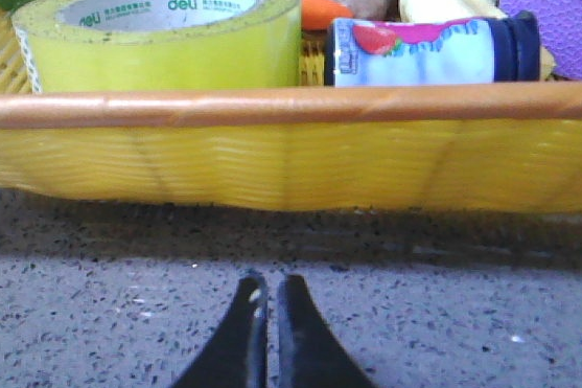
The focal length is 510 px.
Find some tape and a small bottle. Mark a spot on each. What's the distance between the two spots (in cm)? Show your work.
Tape: pixel (198, 31), depth ≈ 17.0 cm
Small bottle: pixel (465, 50), depth ≈ 19.8 cm
Offset in the image plane ≈ 9.9 cm
Depth offset = 19.8 − 17.0 = 2.8 cm
Straight-line distance = √(offset in the image plane² + depth offset²) = √(9.9² + 2.8²) = 10.3 cm
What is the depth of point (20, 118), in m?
0.134
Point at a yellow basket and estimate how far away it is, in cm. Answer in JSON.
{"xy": [505, 147], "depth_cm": 13.8}
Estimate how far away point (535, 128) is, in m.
0.129
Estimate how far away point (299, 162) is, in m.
0.151
